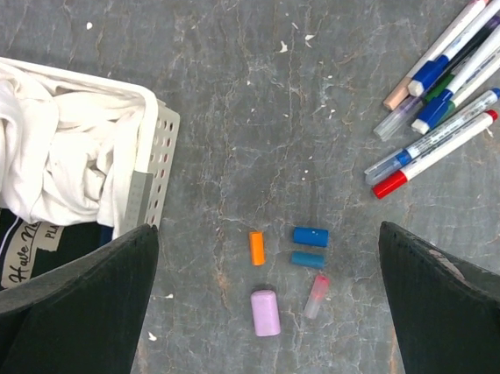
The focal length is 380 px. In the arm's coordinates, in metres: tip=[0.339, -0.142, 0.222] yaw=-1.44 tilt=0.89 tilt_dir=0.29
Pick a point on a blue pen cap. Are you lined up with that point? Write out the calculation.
Blue pen cap: pixel (305, 259)
Going straight down, the gripper lands at: (313, 202)
Offset right in the picture ≈ -0.007 m
Offset up in the picture ≈ -0.052 m
Picture right, in the arm's axes = (cos(yaw), sin(yaw)) = (cos(-1.44), sin(-1.44)) = (0.130, -0.991)
Picture up, in the arm's axes = (-sin(yaw), cos(yaw)) = (0.991, 0.130)
Move = offset right · picture right + offset up · picture up = -0.007 · (0.130, -0.991) + (-0.052) · (0.991, 0.130) = (-0.052, 0.000) m
Goal = tip + move = (0.339, -0.142) + (-0.052, 0.000) = (0.287, -0.142) m
Distance to move = √((-0.052)² + 0.000²) = 0.052 m
Lined up (within 0.02 m)? 0.052 ≥ 0.02, so no
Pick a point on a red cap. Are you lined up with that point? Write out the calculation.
Red cap: pixel (396, 180)
Going straight down, the gripper lands at: (313, 202)
Offset right in the picture ≈ 0.073 m
Offset up in the picture ≈ 0.020 m
Picture right, in the arm's axes = (cos(yaw), sin(yaw)) = (cos(-1.44), sin(-1.44)) = (0.130, -0.991)
Picture up, in the arm's axes = (-sin(yaw), cos(yaw)) = (0.991, 0.130)
Move = offset right · picture right + offset up · picture up = 0.073 · (0.130, -0.991) + 0.020 · (0.991, 0.130) = (0.029, -0.070) m
Goal = tip + move = (0.339, -0.142) + (0.029, -0.070) = (0.368, -0.212) m
Distance to move = √(0.029² + (-0.070)²) = 0.076 m
Lined up (within 0.02 m)? 0.076 ≥ 0.02, so no
